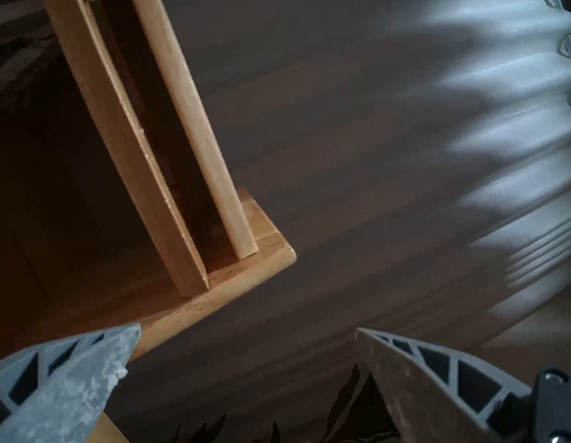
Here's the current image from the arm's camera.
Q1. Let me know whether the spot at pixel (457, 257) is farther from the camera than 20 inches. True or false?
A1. True.

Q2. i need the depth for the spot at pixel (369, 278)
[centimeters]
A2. 120.6

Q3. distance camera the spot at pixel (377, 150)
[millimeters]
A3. 1124

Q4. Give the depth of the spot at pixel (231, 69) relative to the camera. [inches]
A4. 37.4

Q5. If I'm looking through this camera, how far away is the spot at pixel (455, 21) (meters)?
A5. 1.098

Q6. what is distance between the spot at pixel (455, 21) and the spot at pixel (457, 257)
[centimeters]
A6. 89.1

